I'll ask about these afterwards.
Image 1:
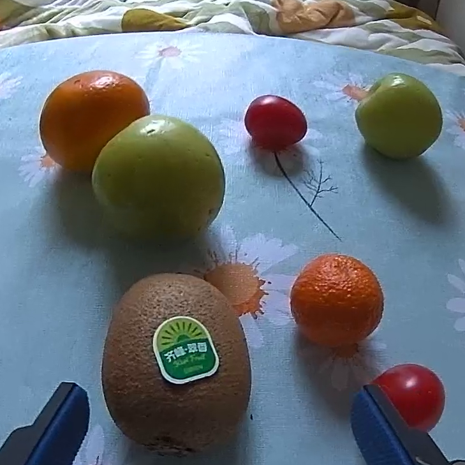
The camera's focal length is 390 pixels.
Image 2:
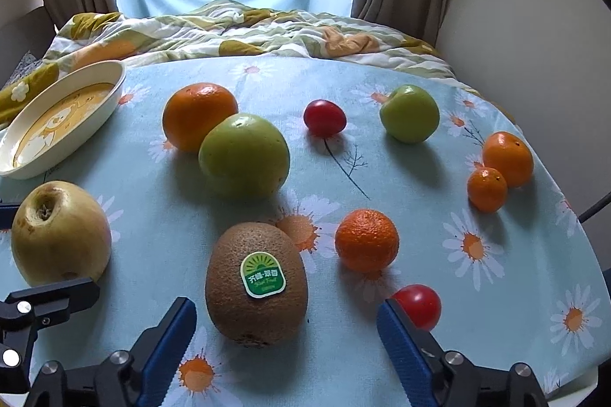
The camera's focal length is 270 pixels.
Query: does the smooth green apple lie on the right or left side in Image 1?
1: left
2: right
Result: 2: right
